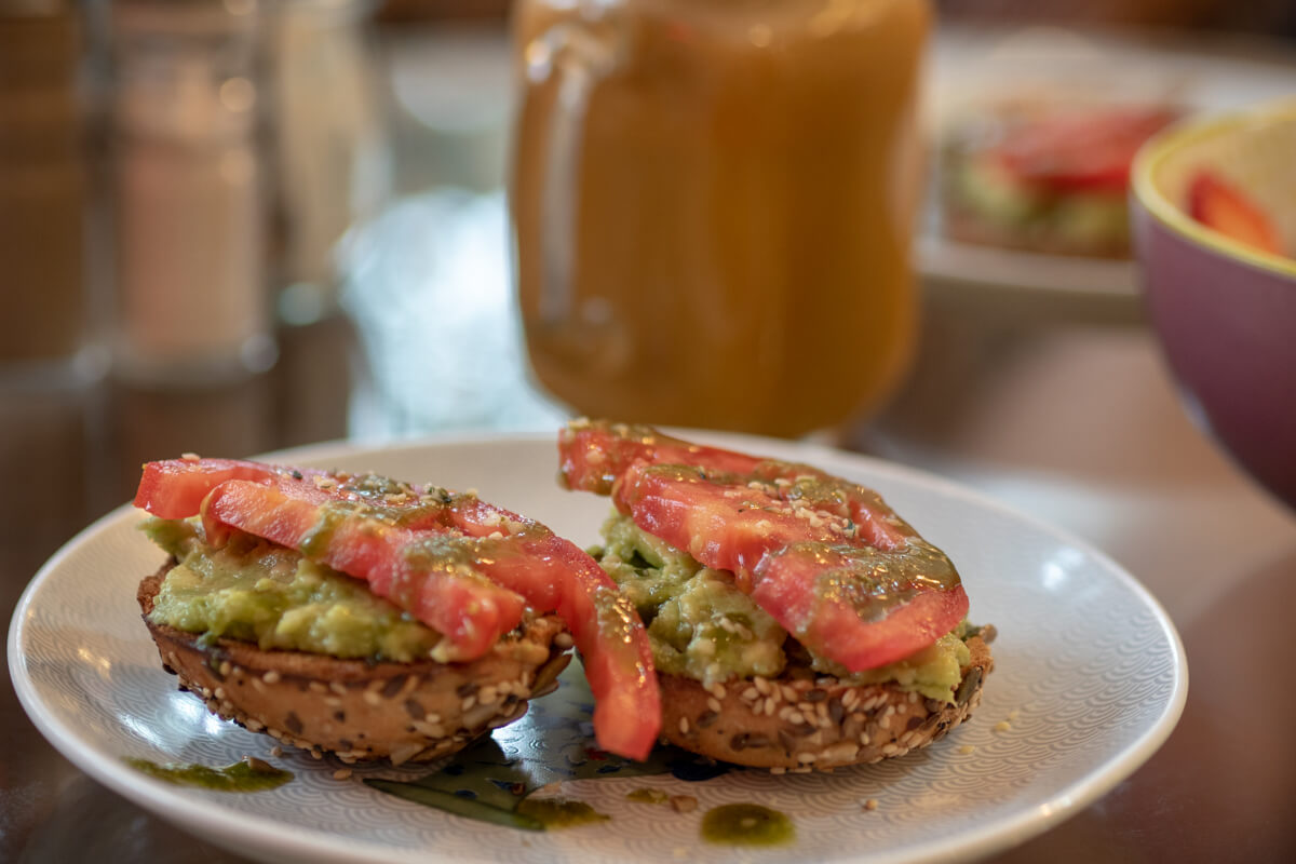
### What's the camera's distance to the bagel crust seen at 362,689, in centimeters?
The depth is 36.8 cm.

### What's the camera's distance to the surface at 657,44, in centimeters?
The depth is 50.9 cm.

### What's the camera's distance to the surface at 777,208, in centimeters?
The depth is 52.5 cm.

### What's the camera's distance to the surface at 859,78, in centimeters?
The depth is 52.0 cm.

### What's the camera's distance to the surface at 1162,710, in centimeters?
The depth is 38.3 cm.

